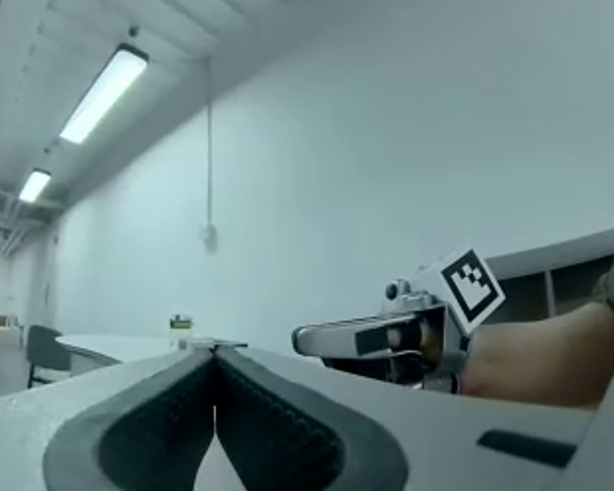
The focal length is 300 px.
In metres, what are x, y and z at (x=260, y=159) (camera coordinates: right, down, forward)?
(-0.208, -0.408, 1.380)

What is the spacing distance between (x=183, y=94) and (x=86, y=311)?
2161 millimetres

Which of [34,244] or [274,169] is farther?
[34,244]

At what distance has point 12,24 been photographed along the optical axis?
802 mm

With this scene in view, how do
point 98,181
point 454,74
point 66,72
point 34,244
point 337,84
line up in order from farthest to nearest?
1. point 34,244
2. point 98,181
3. point 66,72
4. point 337,84
5. point 454,74

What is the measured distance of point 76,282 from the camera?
2484 mm

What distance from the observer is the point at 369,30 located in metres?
1.128

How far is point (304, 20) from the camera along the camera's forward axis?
4.303ft

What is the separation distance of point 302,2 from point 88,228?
276.7 centimetres

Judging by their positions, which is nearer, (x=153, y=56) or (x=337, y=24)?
(x=337, y=24)

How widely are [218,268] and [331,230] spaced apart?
61.4 centimetres

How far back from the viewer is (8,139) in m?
1.954

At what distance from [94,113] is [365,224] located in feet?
6.020

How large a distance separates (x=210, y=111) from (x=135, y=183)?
926 mm

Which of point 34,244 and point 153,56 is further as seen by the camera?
point 34,244

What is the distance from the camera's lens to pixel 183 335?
2.644ft

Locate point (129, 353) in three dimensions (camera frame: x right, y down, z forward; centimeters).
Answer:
(-63.2, 43.5, 97.5)

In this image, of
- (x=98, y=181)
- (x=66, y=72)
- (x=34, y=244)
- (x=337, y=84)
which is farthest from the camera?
(x=34, y=244)

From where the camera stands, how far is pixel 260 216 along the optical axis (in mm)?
1342

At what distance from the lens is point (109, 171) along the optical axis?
2348mm

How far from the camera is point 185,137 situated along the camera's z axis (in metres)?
1.731

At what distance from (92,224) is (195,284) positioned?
178.4 centimetres

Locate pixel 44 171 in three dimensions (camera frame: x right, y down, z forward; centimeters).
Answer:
(-261.3, -70.7, 217.8)
